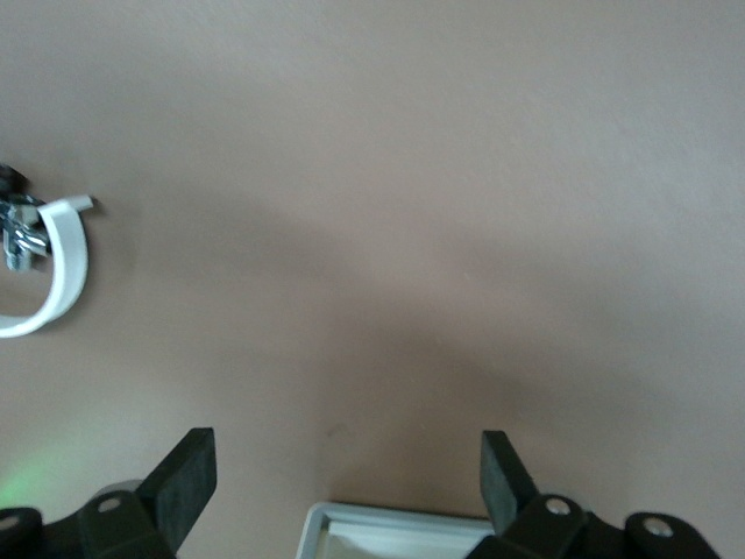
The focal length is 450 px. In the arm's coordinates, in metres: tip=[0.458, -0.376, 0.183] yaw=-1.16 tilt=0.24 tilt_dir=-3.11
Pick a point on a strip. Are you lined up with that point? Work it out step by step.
Strip: at (64, 274)
Going straight down, the gripper lands at: (384, 290)
Gap right in the picture ≈ -0.244 m
Gap up in the picture ≈ 0.017 m
Picture right, in the arm's axes = (cos(yaw), sin(yaw)) = (cos(-1.16), sin(-1.16)) = (0.399, -0.917)
Picture up, in the arm's axes = (-sin(yaw), cos(yaw)) = (0.917, 0.399)
Move = gap right × picture right + gap up × picture up = -0.244 × (0.399, -0.917) + 0.017 × (0.917, 0.399) = (-0.082, 0.231) m
Target = tip + move = (0.458, -0.376) + (-0.082, 0.231) = (0.376, -0.145) m
Distance to move = √((-0.082)² + 0.231²) = 0.245 m
Lined up (within 0.02 m)? 0.245 ≥ 0.02, so no
